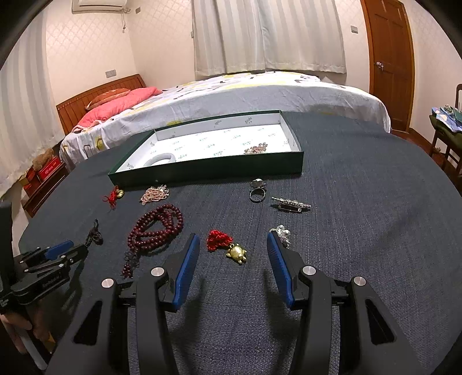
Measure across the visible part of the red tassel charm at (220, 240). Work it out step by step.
Physical size ≈ 2.4 cm
Edge pixels: (207, 240), (232, 240)
Apparent size = 232 − 207 = 25 px
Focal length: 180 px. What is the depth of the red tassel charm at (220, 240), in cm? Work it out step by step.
Depth = focal length × physical size ÷ apparent size = 180 × 2.4 ÷ 25 = 17.3 cm
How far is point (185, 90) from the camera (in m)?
1.012
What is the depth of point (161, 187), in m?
0.254
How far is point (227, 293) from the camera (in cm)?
12.8
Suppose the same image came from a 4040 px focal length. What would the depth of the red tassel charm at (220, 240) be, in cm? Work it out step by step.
Depth = focal length × physical size ÷ apparent size = 4040 × 2.4 ÷ 25 = 387.8 cm
